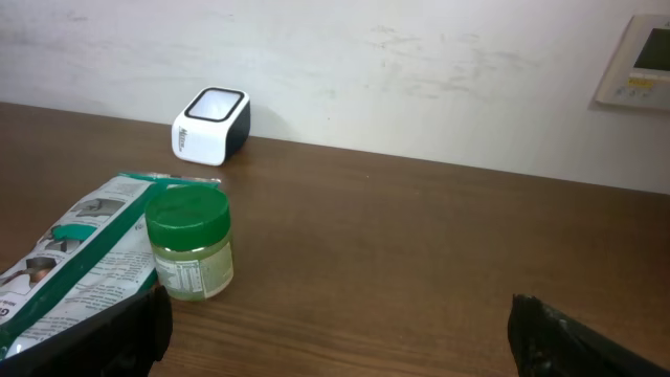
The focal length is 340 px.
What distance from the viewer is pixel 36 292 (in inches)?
10.60

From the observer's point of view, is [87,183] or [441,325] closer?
[441,325]

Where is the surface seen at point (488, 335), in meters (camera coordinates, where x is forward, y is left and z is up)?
(0.296, -0.137, -0.130)

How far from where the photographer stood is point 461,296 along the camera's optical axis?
0.333 m

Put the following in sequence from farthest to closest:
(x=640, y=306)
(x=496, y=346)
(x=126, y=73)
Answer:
1. (x=126, y=73)
2. (x=640, y=306)
3. (x=496, y=346)

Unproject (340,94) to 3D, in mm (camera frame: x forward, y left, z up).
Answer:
(581, -15, 158)

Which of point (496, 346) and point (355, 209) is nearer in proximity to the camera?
point (496, 346)

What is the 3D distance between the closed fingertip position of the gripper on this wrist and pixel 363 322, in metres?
0.220

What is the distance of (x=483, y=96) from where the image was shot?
54.9cm

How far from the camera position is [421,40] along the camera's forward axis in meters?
0.522

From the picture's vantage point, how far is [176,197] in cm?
28.5

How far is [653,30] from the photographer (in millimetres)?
464

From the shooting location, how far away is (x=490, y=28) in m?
0.500

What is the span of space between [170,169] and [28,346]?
303 millimetres

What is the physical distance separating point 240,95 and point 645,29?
59.4 centimetres

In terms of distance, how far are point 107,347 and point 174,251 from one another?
0.205 meters

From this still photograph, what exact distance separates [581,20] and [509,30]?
0.095 metres

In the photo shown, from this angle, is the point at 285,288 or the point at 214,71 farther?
the point at 214,71

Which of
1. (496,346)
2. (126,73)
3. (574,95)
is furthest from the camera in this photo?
(126,73)

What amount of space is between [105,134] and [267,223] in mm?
391

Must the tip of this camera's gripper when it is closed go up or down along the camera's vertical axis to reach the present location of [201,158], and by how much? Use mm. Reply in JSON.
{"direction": "up", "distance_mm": 79}

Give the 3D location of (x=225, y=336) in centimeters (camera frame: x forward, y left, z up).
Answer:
(27.2, 8.6, -12.0)

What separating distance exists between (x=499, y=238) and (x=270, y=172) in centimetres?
33.3

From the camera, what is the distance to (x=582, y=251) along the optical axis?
1.370 feet

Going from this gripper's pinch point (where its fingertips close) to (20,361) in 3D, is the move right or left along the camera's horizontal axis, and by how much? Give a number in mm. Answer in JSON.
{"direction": "left", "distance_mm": 54}

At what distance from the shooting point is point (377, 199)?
0.481 meters

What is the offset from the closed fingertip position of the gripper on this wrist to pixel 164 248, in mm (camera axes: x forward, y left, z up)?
(168, 130, -13)
